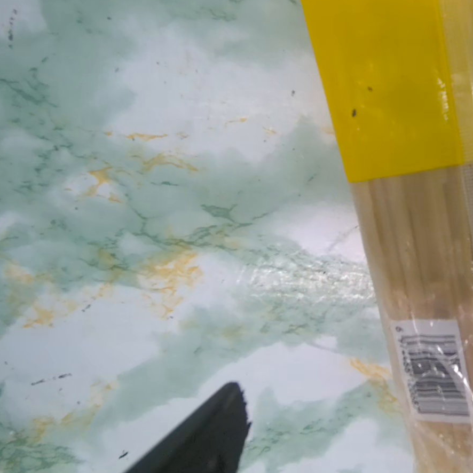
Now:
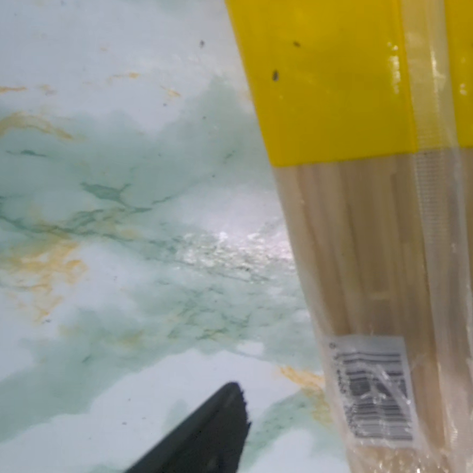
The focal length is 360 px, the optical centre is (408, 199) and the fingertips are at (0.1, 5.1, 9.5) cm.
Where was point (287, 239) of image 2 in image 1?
[360, 242]
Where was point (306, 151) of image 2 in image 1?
[376, 169]
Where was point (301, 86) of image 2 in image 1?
[373, 119]
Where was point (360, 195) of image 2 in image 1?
[418, 201]
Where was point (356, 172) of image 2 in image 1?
[415, 183]
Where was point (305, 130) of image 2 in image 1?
[376, 152]
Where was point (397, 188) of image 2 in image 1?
[448, 195]
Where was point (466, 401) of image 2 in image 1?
out of view
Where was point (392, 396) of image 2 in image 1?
[449, 374]
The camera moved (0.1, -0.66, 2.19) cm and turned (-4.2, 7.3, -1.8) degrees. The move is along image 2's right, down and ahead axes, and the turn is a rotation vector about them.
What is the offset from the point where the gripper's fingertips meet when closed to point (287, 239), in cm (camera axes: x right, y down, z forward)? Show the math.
Match in image 1: (360, 242)
Lens distortion: small, but non-square pixels can throw off triangulation
Depth by eye ≈ 12.3 cm
Right of the camera = (x - centre x) · depth / focal length = (287 - 408) · 12.3 / 360 = -4.1 cm
Down from the camera = (y - centre y) · depth / focal length = (239 - 199) · 12.3 / 360 = 1.4 cm
From the fingertips = (right, down, depth) - fingertips = (-4.1, 1.4, 12.3) - (0.1, 5.1, 9.5) = (-4.2, -3.7, 2.8) cm
Between the fingers? no
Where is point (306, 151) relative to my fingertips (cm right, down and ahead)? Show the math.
Match in image 1: (376, 169)
Lens distortion: small
Without the rotation = (376, 169) rotated by (4.2, -7.3, 1.8) degrees = (330, 140)
Parallax in x = 330 - 306 = 24 px
Pixels from centre = 330 - 408 = -78 px
Depth = (focal length · move right - pixels from centre · move ahead) / parallax = (360 · 0.1 - (-78) · 2.19) / 24 = (36 - (-170.82)) / 24 = 206.82 / 24 = 8.6 cm
Right of the camera = (x - centre x) · depth / focal length = (306 - 408) · 8.6 / 360 = -2.4 cm
Down from the camera = (y - centre y) · depth / focal length = (151 - 199) · 8.6 / 360 = -1.1 cm
From the fingertips = (right, down, depth) - fingertips = (-2.4, -1.1, 8.6) - (0.1, 5.1, 9.5) = (-2.5, -6.2, -0.9) cm
Between the fingers? no
